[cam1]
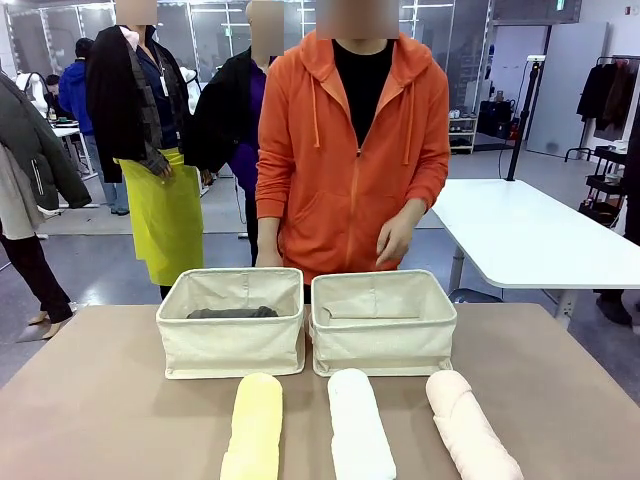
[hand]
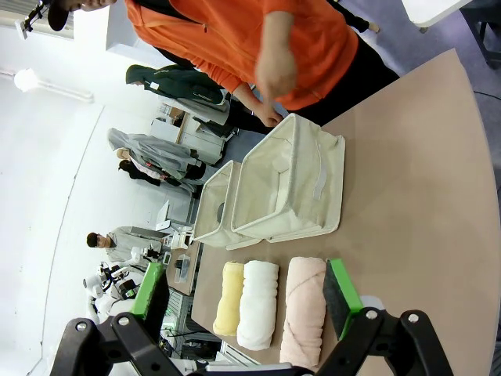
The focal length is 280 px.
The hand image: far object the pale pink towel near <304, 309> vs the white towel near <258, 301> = the white towel
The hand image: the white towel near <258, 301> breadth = 8cm
